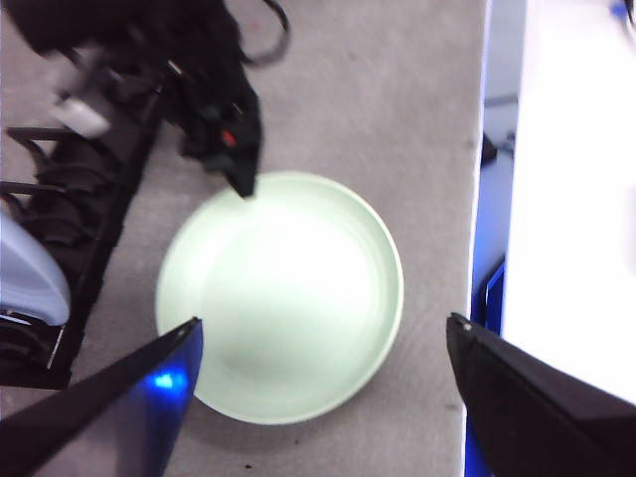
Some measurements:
[request] what sideways move puts the gripper in line with the rack at column 100, row 239? Use a full sentence.
[reply] The left/right displacement of the rack at column 100, row 239 relative to the tool tip is 21.6cm left.
[request] if the hand moves 20cm straight ahead, does it still fall short of the rack at column 100, row 239
Answer yes or no.
[reply] Yes
[request] From the fingertips, how far forward (along the gripper axis) is the green plate at column 283, row 299? Use a full sentence.
[reply] The approach depth from the fingertips to the green plate at column 283, row 299 is about 21.7cm.
[request] Need to know: does aligning with the green plate at column 283, row 299 require a leftward move of the jaws? Answer yes or no.
[reply] Yes
